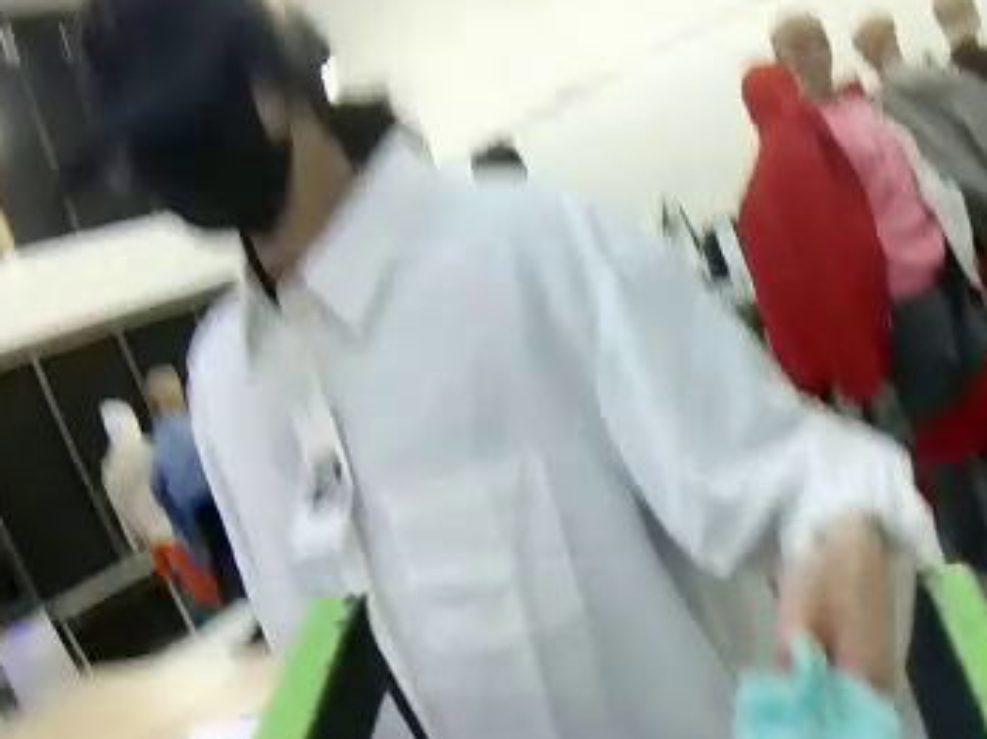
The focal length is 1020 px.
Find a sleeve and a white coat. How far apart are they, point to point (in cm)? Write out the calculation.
Sleeve: at (748, 466), depth ≈ 64.7 cm
White coat: at (585, 463), depth ≈ 69.5 cm
Gap across the image ≈ 10.6 cm
Depth gap = 69.5 − 64.7 = 4.8 cm
Total distance = √(gap across the image² + depth gap²) = √(10.6² + 4.8²) = 11.6 cm
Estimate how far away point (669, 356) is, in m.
0.69
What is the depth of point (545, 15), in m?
5.31
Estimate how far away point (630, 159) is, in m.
5.30
